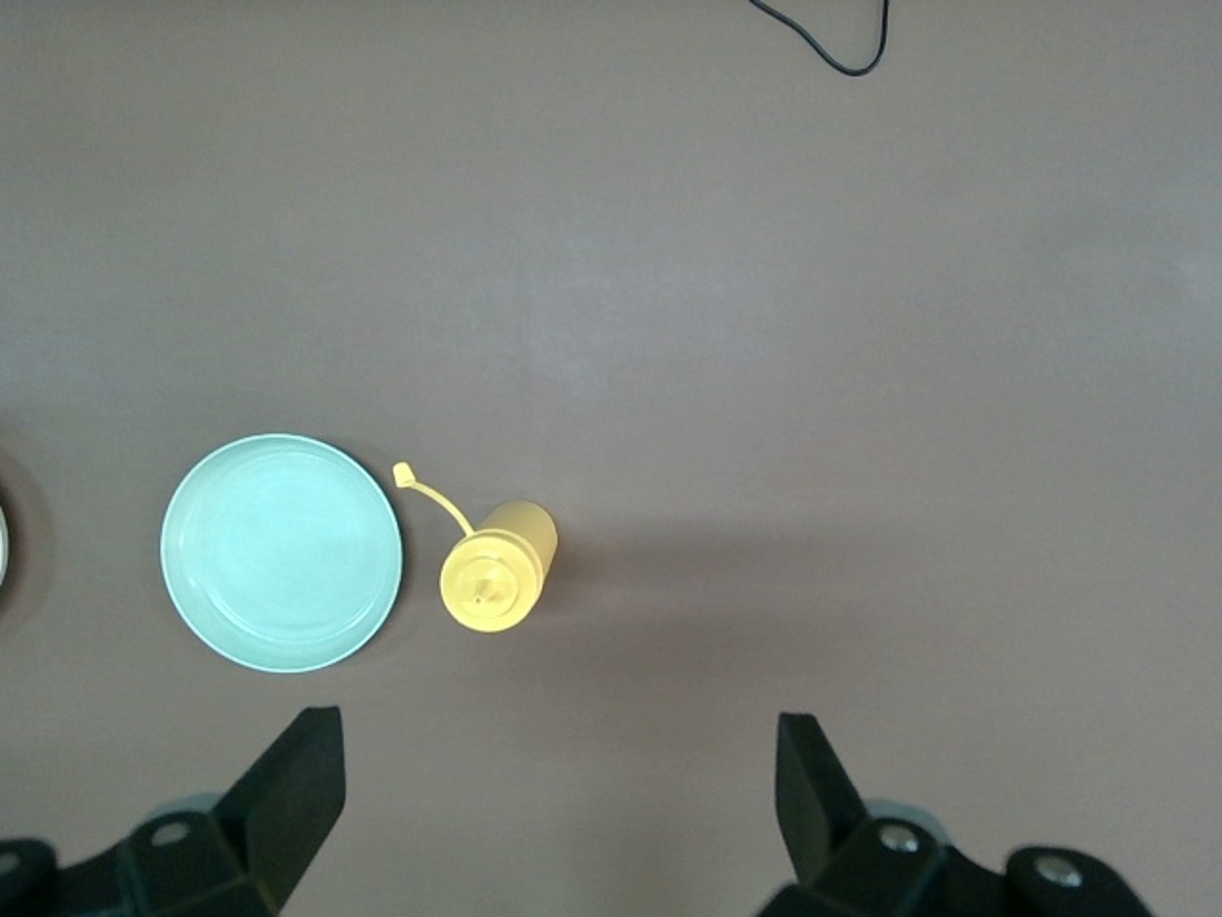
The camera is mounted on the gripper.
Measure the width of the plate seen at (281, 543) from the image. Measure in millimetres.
Maybe 197 millimetres.
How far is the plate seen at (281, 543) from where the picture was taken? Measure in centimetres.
Approximately 61.7 centimetres.
